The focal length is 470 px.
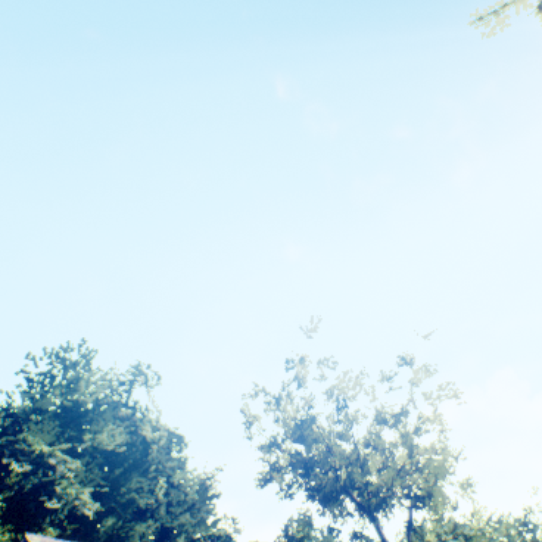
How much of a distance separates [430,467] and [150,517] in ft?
147

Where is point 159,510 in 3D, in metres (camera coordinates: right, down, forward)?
(-11.81, 27.11, 55.57)

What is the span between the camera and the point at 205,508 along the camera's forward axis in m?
58.5

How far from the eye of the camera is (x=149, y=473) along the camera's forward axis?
52.8 m

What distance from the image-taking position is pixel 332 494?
27.2 metres

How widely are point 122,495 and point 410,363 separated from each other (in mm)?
35850

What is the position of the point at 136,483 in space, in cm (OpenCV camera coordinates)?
(-1374, 2294, 5323)

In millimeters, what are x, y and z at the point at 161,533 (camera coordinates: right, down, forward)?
(-12204, 31181, 58189)

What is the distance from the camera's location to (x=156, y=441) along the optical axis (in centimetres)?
5603

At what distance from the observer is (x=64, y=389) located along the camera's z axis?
49888 mm

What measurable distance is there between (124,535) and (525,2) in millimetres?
57852

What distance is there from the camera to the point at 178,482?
59.1m

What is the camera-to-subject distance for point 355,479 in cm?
2843

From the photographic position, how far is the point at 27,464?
42.9 metres

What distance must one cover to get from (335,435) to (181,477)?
33999 millimetres

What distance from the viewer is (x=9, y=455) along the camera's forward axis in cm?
4427
